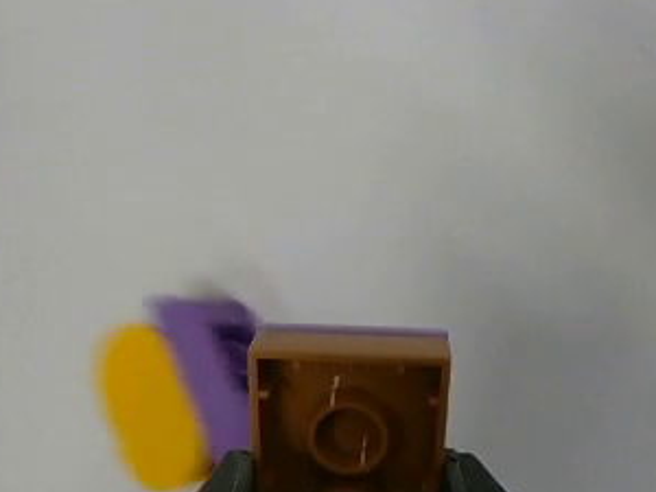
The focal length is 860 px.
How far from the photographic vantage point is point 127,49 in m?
0.35

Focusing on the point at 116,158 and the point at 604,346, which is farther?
the point at 116,158

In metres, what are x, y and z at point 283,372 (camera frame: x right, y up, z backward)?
(-0.007, -0.020, -0.137)

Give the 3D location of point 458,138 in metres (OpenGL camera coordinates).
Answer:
(0.042, 0.034, -0.281)

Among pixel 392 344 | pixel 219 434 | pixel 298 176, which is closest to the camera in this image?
pixel 392 344

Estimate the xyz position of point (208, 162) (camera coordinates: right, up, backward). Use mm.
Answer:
(-44, 30, -330)

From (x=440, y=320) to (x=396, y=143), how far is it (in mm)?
61

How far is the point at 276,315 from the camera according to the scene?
0.31 metres

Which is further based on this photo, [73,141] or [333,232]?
[73,141]

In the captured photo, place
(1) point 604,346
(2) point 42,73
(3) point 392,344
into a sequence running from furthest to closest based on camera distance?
(2) point 42,73 → (1) point 604,346 → (3) point 392,344

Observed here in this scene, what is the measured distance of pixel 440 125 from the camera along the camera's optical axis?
0.931 ft

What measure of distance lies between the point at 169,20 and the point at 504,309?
174 mm

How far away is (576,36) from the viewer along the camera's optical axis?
264 mm

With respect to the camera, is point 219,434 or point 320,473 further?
point 219,434

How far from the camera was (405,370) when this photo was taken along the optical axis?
136 mm

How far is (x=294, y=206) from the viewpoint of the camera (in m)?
0.31

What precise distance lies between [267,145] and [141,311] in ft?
0.28

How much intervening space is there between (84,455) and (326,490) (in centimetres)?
24.2

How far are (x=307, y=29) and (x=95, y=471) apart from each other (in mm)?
193

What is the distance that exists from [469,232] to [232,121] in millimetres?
103

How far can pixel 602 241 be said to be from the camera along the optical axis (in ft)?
0.84

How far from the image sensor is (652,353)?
245 mm

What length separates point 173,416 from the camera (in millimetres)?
293
